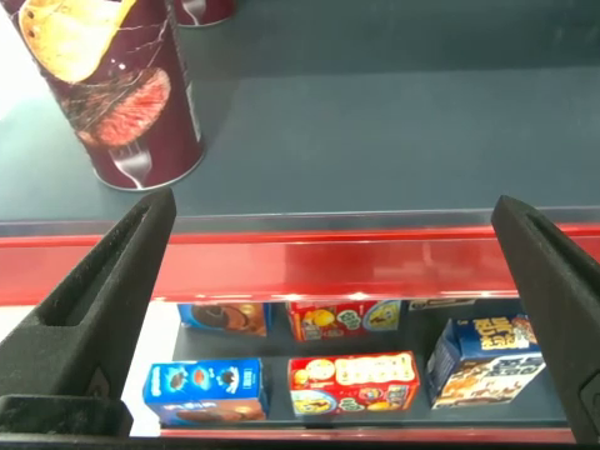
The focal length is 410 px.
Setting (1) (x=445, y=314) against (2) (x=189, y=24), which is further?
(1) (x=445, y=314)

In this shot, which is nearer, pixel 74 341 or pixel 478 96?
pixel 74 341

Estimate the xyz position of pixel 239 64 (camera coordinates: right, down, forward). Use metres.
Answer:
(-0.046, -0.121, 0.309)

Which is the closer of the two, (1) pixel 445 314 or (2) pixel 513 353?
(2) pixel 513 353

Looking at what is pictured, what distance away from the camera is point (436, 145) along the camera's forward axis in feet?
0.793

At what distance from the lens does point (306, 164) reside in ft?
0.774

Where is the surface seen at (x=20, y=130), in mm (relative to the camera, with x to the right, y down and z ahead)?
(-186, -63, 271)

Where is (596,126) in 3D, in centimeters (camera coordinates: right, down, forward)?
(18.2, -6.0, 24.8)

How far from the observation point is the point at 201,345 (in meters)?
0.591

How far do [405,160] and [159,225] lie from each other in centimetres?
16.1

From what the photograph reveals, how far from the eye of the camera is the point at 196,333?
60.3 cm

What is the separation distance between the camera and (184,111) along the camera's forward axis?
8.54 inches

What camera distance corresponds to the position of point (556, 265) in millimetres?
94

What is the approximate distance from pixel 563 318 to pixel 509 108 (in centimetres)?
21.3

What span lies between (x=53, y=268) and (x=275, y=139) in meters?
0.144

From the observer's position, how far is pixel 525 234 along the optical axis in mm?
107

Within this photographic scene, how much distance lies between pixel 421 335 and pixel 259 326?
23.6 cm

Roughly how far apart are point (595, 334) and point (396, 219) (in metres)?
0.131

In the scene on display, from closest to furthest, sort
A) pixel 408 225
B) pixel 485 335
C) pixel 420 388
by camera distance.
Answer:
pixel 408 225, pixel 485 335, pixel 420 388

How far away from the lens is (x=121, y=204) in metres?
0.225

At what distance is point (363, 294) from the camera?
21.9 centimetres

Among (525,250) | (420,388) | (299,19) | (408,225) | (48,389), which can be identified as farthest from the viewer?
(420,388)

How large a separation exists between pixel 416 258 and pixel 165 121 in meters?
0.146
